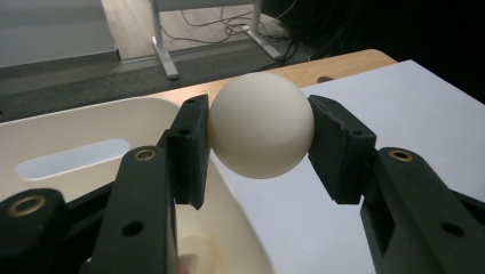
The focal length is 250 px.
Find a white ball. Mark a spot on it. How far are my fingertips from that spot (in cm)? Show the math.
Where the fingertips would meet: pixel (253, 126), depth ≈ 10.8 cm
White ball: pixel (260, 125), depth ≈ 9.8 cm
Forward = object depth - fingertip depth = 9.8 - 10.8 = -1.0 cm
Right of the fingertips ≈ 0.2 cm
Down from the fingertips ≈ 0.0 cm
Total distance = √(forward² + right² + down²) = √((-1.0)² + 0.2² + 0.0²) = 1.0 cm
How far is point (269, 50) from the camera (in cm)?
195.0
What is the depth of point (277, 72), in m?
0.554
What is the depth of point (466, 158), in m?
0.404
